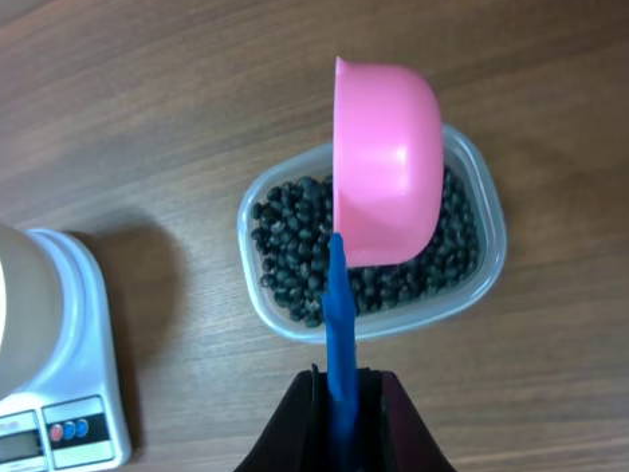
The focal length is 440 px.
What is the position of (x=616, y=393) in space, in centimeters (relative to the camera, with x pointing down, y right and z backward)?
(10.2, 19.5, -26.3)

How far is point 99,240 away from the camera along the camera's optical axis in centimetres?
42.4

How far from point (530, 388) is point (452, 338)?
60 millimetres

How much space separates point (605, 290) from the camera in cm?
27.1

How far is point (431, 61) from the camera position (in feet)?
1.085

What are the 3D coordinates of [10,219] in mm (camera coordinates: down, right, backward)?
(-17, -310, -469)

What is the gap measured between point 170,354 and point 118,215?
14.0 cm

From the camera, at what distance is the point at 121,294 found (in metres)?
0.408

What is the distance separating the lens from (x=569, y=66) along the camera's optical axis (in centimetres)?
29.4

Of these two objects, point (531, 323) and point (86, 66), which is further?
point (86, 66)

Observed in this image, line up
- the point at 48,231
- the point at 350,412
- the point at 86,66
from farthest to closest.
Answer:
the point at 86,66, the point at 48,231, the point at 350,412

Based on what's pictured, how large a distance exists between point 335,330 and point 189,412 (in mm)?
331

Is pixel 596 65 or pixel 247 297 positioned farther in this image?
pixel 247 297

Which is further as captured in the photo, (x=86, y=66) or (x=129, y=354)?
(x=86, y=66)

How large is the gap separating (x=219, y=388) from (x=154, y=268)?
4.72 inches

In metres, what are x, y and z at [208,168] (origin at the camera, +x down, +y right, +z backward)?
(-0.060, -0.092, -0.391)

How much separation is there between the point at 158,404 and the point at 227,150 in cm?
22.5

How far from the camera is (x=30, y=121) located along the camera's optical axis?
47.5 centimetres

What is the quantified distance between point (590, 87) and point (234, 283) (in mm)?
308

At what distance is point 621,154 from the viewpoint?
276mm

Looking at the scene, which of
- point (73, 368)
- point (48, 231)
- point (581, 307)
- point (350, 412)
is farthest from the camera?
point (48, 231)

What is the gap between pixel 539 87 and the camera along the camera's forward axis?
300 millimetres

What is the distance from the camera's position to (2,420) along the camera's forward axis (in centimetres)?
41.0
